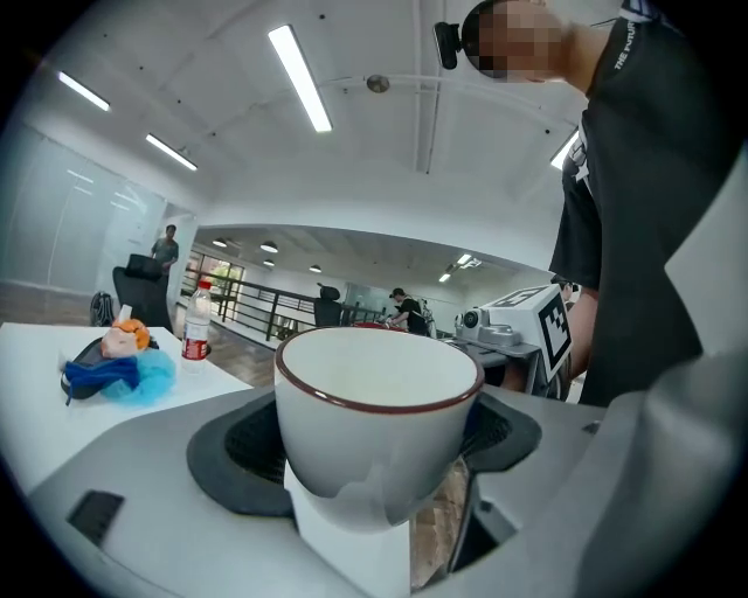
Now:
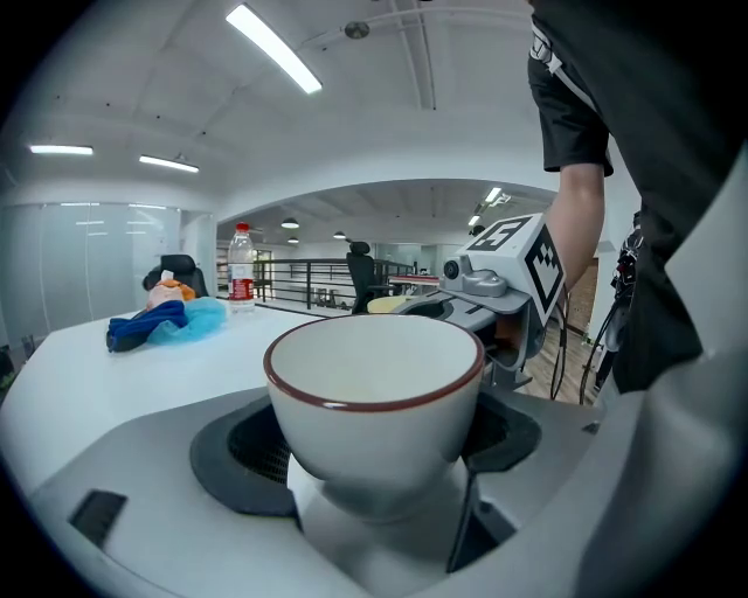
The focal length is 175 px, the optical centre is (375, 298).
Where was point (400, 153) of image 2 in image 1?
[387, 208]
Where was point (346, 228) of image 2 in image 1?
[324, 263]
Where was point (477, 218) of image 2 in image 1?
[448, 276]
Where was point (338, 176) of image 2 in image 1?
[325, 216]
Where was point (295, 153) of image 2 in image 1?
[291, 182]
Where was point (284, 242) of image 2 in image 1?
[259, 262]
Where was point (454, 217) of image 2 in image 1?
[426, 272]
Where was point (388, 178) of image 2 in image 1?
[372, 229]
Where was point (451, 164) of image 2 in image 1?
[432, 227]
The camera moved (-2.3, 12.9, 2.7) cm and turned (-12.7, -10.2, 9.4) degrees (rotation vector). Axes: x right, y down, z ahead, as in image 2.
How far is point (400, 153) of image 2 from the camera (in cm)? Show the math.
In image 1: (387, 208)
Lens distortion: too large to triangulate
Estimated depth: about 211.6 cm
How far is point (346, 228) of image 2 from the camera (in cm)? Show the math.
In image 1: (324, 263)
Lens distortion: small
Corrected for the turn = (324, 263) rotated by (12.7, 10.2, -9.4) degrees = (346, 229)
Disparity in y = 229 - 228 = 1 px, too small to triangulate
Estimated depth: about 476.8 cm
